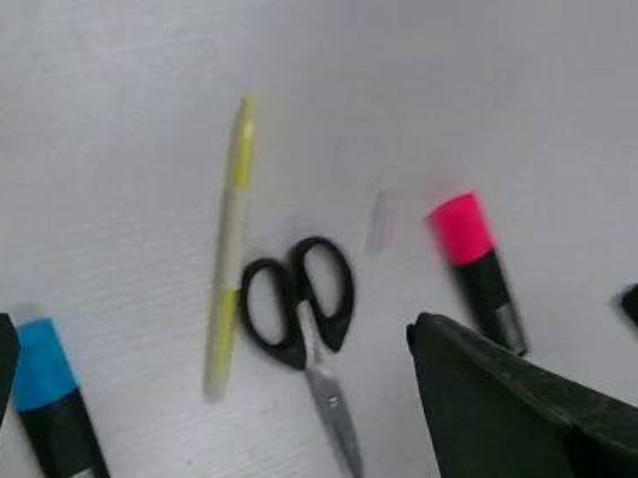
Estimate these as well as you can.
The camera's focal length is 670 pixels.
Turning the picture a quarter turn counterclockwise, is the pink-capped marker at <467, 244> then below or above the blue-capped marker at <48, 397>?

Above

Listing the blue-capped marker at <48, 397> and the pink-capped marker at <467, 244> by position from left to right, someone accidentally reversed the order. Which ended up first, the blue-capped marker at <48, 397> or the pink-capped marker at <467, 244>?

The pink-capped marker

